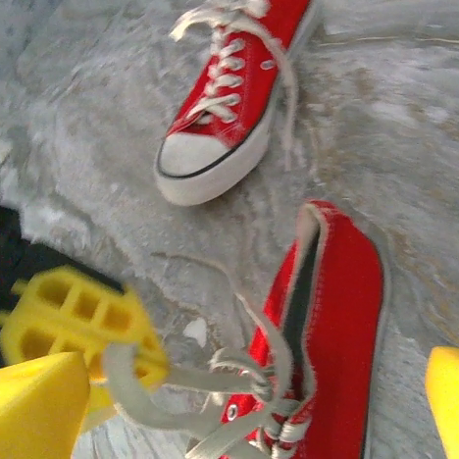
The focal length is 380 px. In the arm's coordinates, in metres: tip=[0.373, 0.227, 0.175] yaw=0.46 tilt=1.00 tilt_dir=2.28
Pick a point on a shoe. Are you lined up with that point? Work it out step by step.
Shoe: pixel (218, 134)
Going straight down, the gripper lands at: (345, 402)
Offset right in the image: about -0.070 m
Offset up in the image: about 0.188 m
Image right, in the arm's axes = (cos(yaw), sin(yaw)) = (cos(0.46), sin(0.46)) = (0.896, 0.444)
Image up, in the arm's axes = (-sin(yaw), cos(yaw)) = (-0.444, 0.896)
Move = offset right * image right + offset up * image up = -0.070 * (0.896, 0.444) + 0.188 * (-0.444, 0.896) = (-0.146, 0.137) m
Target = tip + move = (0.373, 0.227) + (-0.146, 0.137) = (0.227, 0.364) m
Length of the move = sqrt((-0.146)^2 + 0.137^2) = 0.200 m
Lined up (within 0.02 m)? 0.200 >= 0.02, so no
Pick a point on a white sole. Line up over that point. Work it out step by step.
White sole: pixel (196, 189)
Going straight down, the gripper lands at: (345, 402)
Offset right in the image: about -0.091 m
Offset up in the image: about 0.148 m
Image right, in the arm's axes = (cos(yaw), sin(yaw)) = (cos(0.46), sin(0.46)) = (0.896, 0.444)
Image up, in the arm's axes = (-sin(yaw), cos(yaw)) = (-0.444, 0.896)
Move = offset right * image right + offset up * image up = -0.091 * (0.896, 0.444) + 0.148 * (-0.444, 0.896) = (-0.147, 0.092) m
Target = tip + move = (0.373, 0.227) + (-0.147, 0.092) = (0.226, 0.319) m
Length of the move = sqrt((-0.147)^2 + 0.092^2) = 0.173 m
Lined up already (within 0.02 m)? 0.173 >= 0.02, so no
